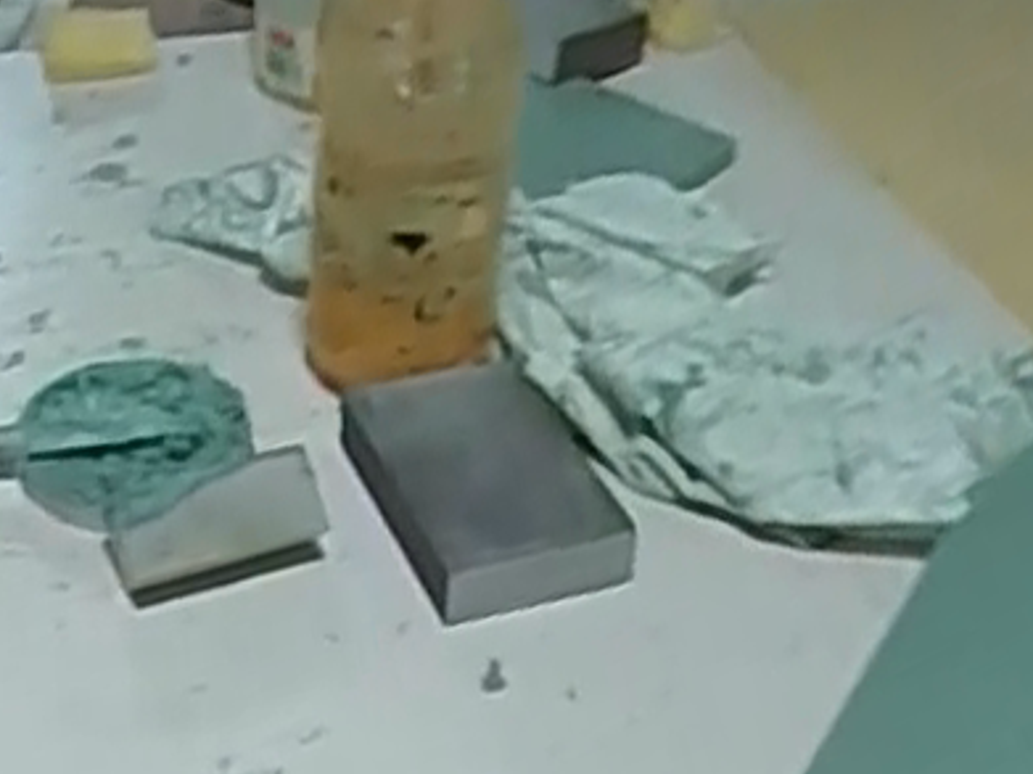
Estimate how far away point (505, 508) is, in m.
0.615
